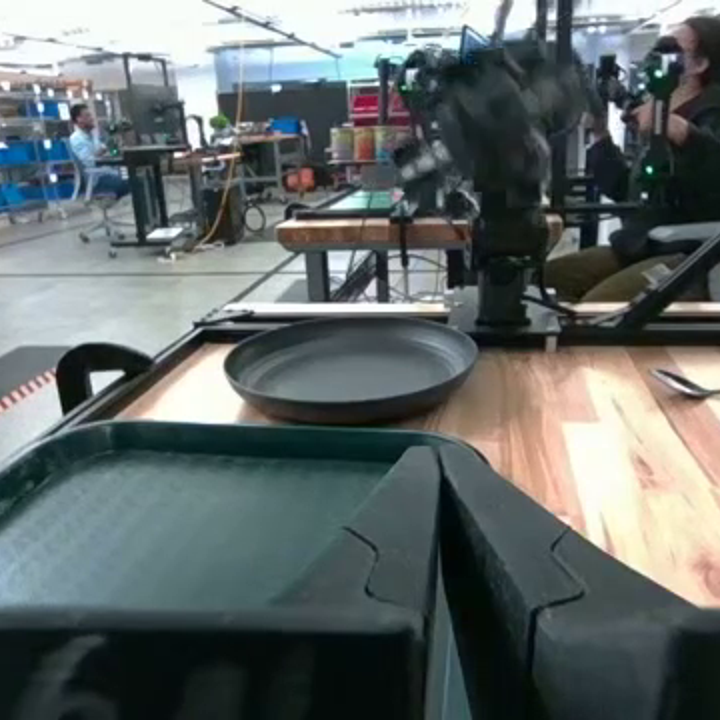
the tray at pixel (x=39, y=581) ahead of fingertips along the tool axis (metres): 0.211
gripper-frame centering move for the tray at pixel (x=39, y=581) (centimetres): 21.0 to the left, 19.0 down
